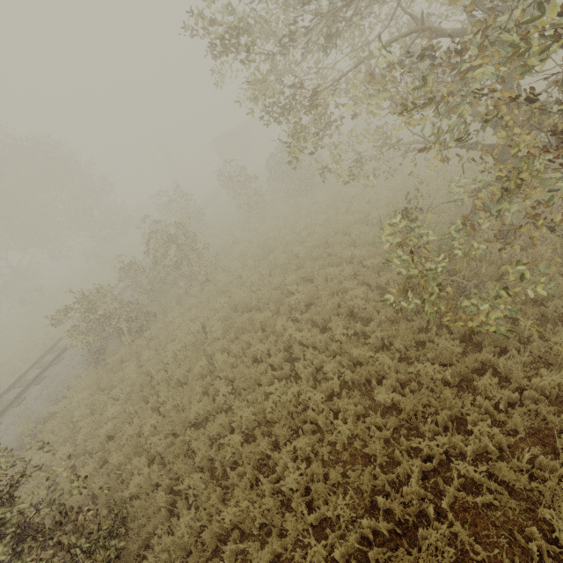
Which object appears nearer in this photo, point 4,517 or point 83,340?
point 4,517

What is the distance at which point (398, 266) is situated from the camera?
888cm

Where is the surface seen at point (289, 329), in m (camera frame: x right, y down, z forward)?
(0.26, 1.50, 8.82)

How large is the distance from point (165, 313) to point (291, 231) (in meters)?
7.77

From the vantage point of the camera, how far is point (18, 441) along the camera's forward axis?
1013cm

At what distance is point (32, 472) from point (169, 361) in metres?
5.44

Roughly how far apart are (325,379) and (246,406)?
2.25m

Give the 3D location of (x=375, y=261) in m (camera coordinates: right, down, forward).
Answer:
(3.25, -0.69, 9.76)

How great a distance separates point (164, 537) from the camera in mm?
5293

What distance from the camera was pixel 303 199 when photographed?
766 inches

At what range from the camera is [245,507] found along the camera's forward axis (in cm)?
542

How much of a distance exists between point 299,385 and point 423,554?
3.85 meters

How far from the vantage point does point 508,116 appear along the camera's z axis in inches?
142

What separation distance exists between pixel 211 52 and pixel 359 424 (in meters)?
9.10

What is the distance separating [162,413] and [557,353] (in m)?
9.85

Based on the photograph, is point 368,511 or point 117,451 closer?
point 368,511

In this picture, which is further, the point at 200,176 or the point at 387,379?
the point at 200,176

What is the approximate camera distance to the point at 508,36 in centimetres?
349

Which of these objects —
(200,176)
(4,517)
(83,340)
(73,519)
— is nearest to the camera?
(4,517)

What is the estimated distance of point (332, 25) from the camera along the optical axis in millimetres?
6137

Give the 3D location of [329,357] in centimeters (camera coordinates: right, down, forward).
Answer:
(136, 216, 798)

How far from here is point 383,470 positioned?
5359mm

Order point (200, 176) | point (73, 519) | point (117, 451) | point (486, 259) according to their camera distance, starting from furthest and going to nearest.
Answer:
1. point (200, 176)
2. point (486, 259)
3. point (117, 451)
4. point (73, 519)
